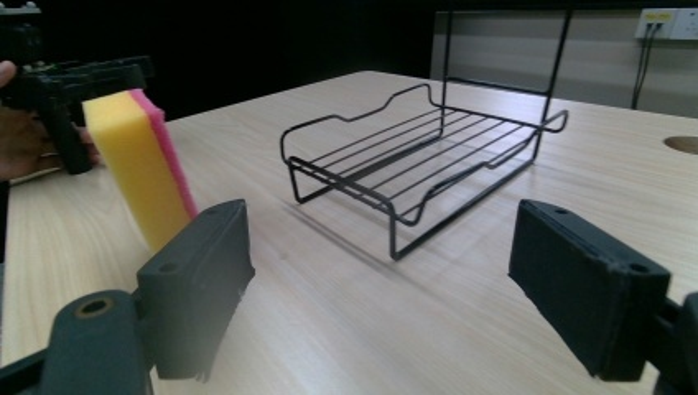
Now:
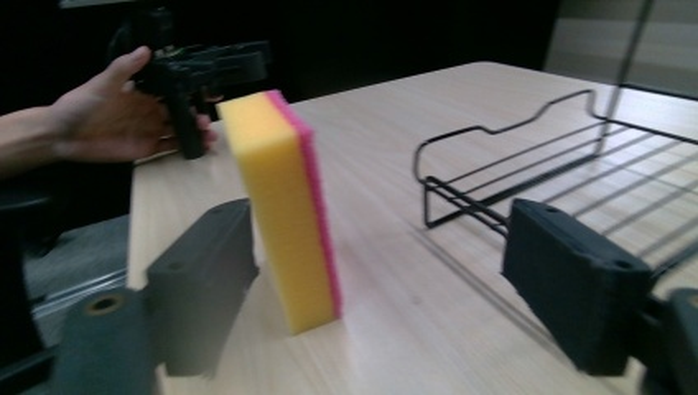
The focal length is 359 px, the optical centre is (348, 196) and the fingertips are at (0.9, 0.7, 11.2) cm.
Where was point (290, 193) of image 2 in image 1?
[148, 164]
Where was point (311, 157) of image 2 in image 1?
[164, 133]
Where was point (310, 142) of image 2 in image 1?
[160, 121]
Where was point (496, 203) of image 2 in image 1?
[356, 177]
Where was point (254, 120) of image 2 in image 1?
[112, 110]
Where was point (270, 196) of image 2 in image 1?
[130, 168]
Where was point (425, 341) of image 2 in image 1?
[287, 282]
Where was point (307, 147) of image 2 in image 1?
[157, 125]
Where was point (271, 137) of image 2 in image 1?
[124, 118]
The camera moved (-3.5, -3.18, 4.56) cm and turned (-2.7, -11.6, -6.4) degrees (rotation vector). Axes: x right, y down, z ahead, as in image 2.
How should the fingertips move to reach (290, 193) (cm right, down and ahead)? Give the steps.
Same point in image 1: (148, 164)
Lens distortion: small
With the camera's turn undone = (148, 164) rotated by (2.7, 11.6, 6.4) degrees = (239, 134)
Shift in y = 134 - 193 = -59 px
Pixels from centre = 134 - 196 = -62 px
Depth = (focal length * move down - pixels from centre * move ahead) / shift = (359 * (-3.18) - (-62) * 4.56) / (-59) = (-1141.62 - (-282.72)) / (-59) = -858.9 / (-59) = 14.6 cm
Right of the camera = (x - centre x) * depth / focal length = (290 - 348) * 14.6 / 359 = -2.4 cm
Down from the camera = (y - centre y) * depth / focal length = (193 - 196) * 14.6 / 359 = -0.1 cm
Offset = (right, down, depth) - fingertips = (-2.4, -0.1, 14.6) - (0.9, 0.7, 11.2) = (-3.3, -0.8, 3.4) cm
Would the fingertips close on that exact spot? no
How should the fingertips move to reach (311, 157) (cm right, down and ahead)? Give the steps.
Same point in image 1: (164, 133)
Lens distortion: small
With the camera's turn undone = (164, 133) rotated by (2.7, 11.6, 6.4) degrees = (255, 106)
Shift in x = 255 - 311 = -56 px
Pixels from centre = 255 - 348 = -93 px
Depth = (focal length * move right - pixels from centre * move ahead) / shift = (359 * (-3.5) - (-93) * 4.56) / (-56) = (-1256.5 - (-424.08)) / (-56) = -832.42 / (-56) = 14.9 cm
Right of the camera = (x - centre x) * depth / focal length = (311 - 348) * 14.9 / 359 = -1.5 cm
Down from the camera = (y - centre y) * depth / focal length = (157 - 196) * 14.9 / 359 = -1.6 cm
Offset = (right, down, depth) - fingertips = (-1.5, -1.6, 14.9) - (0.9, 0.7, 11.2) = (-2.4, -2.3, 3.7) cm
Would the fingertips close on that exact spot? no
